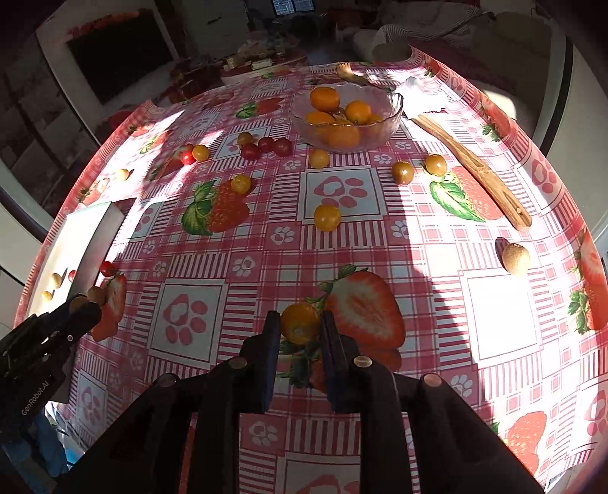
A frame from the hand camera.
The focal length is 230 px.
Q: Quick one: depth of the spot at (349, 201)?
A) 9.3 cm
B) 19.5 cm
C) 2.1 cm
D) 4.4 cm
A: B)
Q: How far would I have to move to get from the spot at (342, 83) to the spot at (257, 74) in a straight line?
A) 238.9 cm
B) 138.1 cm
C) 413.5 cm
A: B)
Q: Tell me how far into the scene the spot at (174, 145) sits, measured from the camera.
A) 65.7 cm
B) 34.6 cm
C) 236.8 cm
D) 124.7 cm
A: B)
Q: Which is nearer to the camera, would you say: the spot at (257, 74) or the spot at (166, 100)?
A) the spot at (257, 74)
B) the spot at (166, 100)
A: A)
